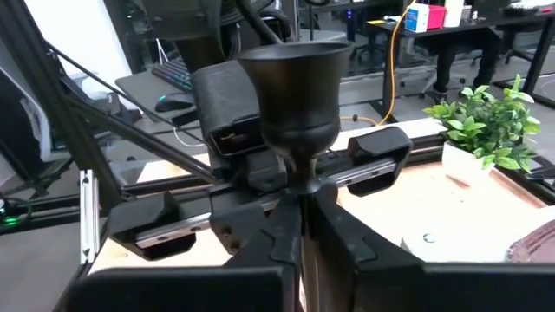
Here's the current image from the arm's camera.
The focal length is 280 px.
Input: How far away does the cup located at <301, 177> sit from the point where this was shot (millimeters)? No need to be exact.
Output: ~99 millimeters
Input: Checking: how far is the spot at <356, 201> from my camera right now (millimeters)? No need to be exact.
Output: ~486 millimeters
